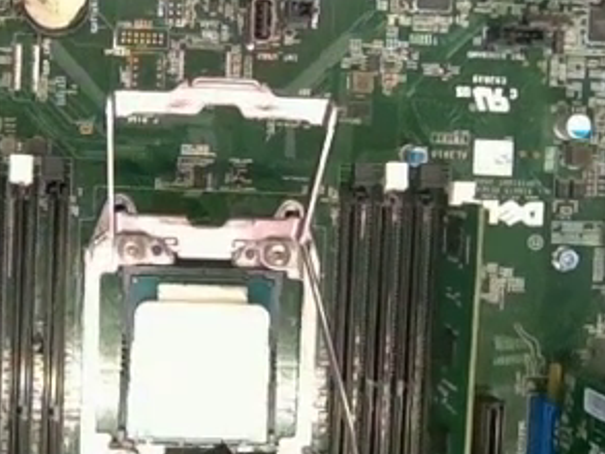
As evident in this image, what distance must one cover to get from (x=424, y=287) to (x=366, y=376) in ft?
0.115

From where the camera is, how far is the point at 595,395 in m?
0.259

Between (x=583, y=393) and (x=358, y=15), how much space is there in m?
0.137

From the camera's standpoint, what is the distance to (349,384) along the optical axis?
279mm

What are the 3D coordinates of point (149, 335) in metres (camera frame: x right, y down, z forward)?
(-0.049, 0.034, 0.259)

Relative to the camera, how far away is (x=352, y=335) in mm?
277

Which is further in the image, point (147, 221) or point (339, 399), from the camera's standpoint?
point (339, 399)

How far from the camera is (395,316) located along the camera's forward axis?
28.0cm

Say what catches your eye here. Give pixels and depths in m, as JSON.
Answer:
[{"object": "cpu", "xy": [201, 368], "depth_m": 0.263}, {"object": "metal-framed socket", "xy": [108, 289], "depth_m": 0.262}]

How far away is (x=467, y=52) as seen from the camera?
27.8cm

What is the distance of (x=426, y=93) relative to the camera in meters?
0.277

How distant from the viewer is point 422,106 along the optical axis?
277 millimetres

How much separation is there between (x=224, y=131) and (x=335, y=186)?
0.135 feet

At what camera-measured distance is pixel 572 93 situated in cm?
28.5

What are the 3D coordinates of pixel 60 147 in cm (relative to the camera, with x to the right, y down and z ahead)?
(-7.8, -2.6, 25.7)

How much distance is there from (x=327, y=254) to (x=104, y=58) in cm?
9.7
